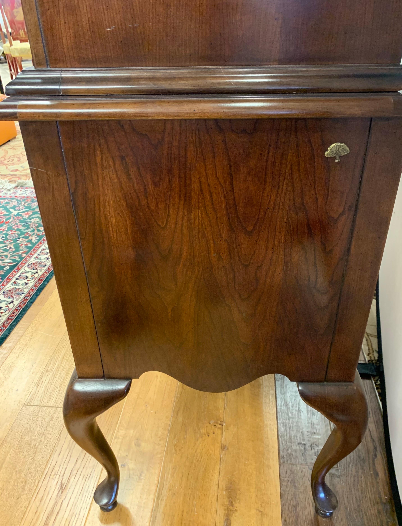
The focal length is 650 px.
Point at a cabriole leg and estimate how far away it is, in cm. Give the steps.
Location: (340, 437)
Opposite edges: (324, 516), (356, 371)
Size in the image = sqrt((356 - 324)**2 + (516 - 371)**2) = 148 px
Real size ~ 26.0 cm
Depth = focal length * real size / size in the image = 650 * 26.0 / 148 = 114.2 cm
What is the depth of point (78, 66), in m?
0.89
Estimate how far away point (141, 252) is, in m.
0.99
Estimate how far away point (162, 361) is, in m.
1.11
